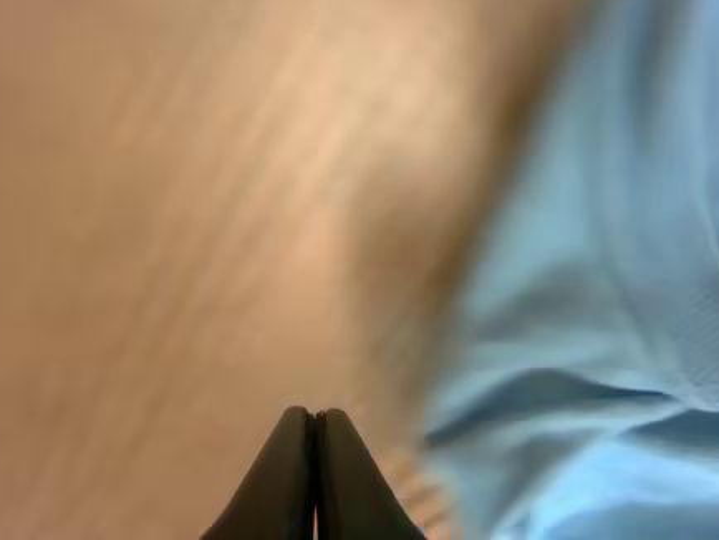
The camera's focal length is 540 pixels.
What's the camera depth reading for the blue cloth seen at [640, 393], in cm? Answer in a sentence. The blue cloth sits 12.9 centimetres from the camera.
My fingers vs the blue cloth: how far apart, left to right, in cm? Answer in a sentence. The TCP must translate sideways to align with the blue cloth, by 7.9 centimetres to the right.
